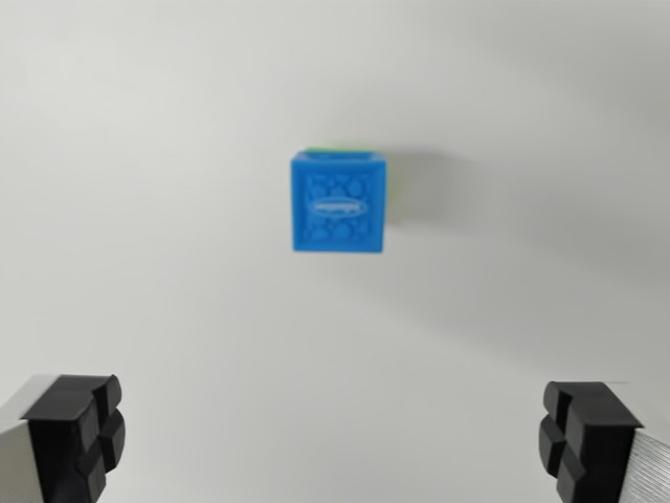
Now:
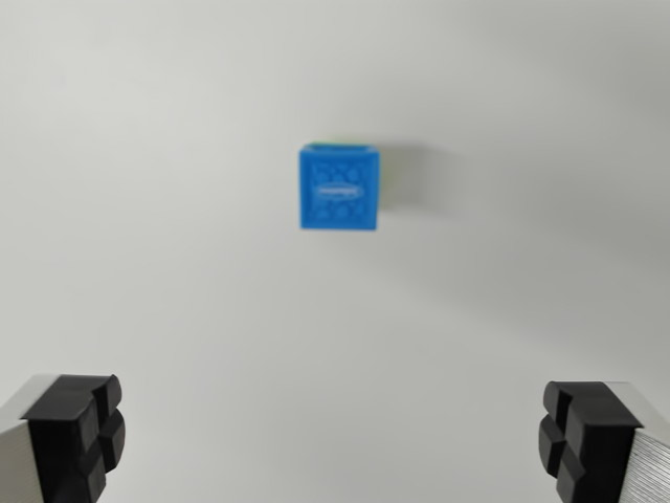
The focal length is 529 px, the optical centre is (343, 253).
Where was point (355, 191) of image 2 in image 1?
[357, 207]
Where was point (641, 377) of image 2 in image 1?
out of view
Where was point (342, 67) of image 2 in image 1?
[342, 64]
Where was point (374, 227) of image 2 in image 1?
[379, 250]
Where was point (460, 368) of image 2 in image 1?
[477, 405]
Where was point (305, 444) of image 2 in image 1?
[301, 492]
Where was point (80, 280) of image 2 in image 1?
[44, 308]
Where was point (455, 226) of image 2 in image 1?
[472, 245]
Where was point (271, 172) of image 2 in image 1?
[261, 184]
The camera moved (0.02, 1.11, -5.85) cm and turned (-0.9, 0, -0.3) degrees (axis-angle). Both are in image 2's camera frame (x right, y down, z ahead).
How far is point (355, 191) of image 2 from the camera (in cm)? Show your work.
Same point in image 1: (357, 207)
Lens distortion: small
With the camera's turn undone = (357, 207) rotated by (0.9, 0, 0.3) degrees = (357, 199)
Shift in y = 199 − 191 = 8 px, too small to triangulate
Depth by eye ≈ 35.9 cm
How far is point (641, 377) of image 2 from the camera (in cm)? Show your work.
Same point in image 1: out of view, so can't triangulate
Depth by eye ≈ 50.7 cm
